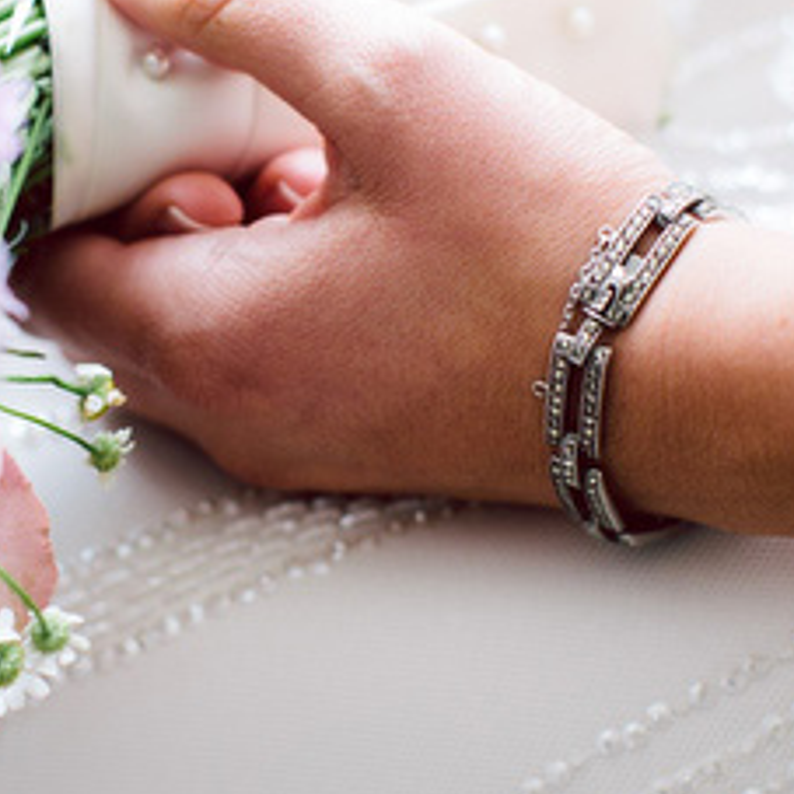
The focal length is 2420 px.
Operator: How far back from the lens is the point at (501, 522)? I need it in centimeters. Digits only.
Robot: 47.2
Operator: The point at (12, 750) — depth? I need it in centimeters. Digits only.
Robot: 46.2
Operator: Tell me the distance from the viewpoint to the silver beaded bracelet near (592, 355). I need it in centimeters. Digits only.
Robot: 43.5
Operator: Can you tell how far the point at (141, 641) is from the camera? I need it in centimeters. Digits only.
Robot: 46.3
